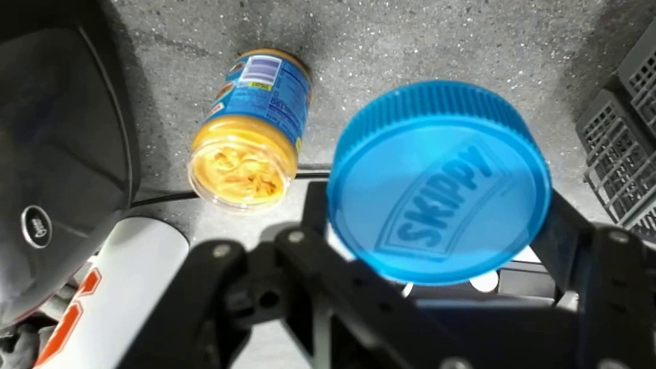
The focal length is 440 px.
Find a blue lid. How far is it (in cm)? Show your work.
Pixel: (439, 183)
Endpoints: (338, 236), (529, 133)
Span in pixels = sqrt((529 - 338)**2 + (236 - 133)**2) = 217 px
Actual span ~ 7.0 cm
Depth = focal length * actual span / span in pixels = 440 * 7.0 / 217 = 14.2 cm
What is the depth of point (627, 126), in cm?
33.2
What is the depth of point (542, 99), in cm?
38.5
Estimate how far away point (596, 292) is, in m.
0.090
